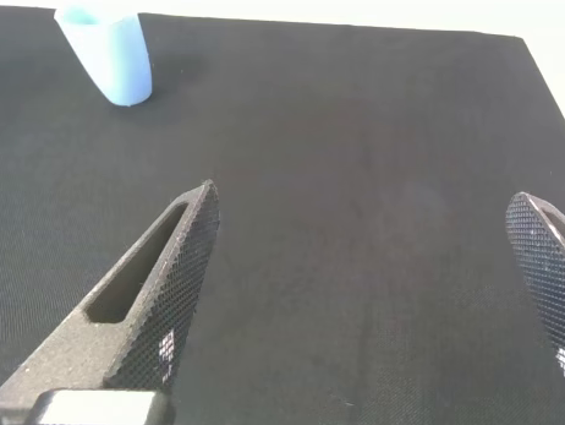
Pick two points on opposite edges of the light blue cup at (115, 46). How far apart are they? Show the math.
Physical size ≈ 7.3 cm
Opposite edges: (83, 65), (141, 31)
Apparent size = √((141 - 83)² + (65 - 31)²) = 67 px
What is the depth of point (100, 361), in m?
0.070
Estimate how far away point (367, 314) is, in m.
0.308
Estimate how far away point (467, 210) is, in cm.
38.3
